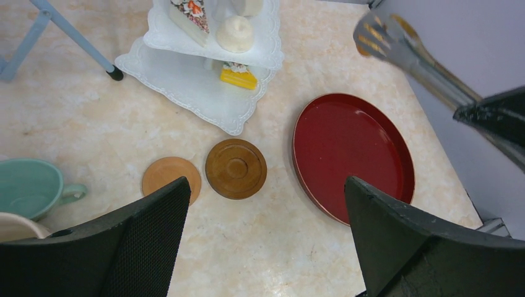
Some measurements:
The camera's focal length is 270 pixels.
the teal cup distance to camera: 0.346 m
breadth of the brown disc located at (236, 163): 0.108 m
estimated depth of the white tiered stand: 0.500 m
real distance the white tiered stand located at (168, 62) to the teal cup located at (33, 190): 0.292 m
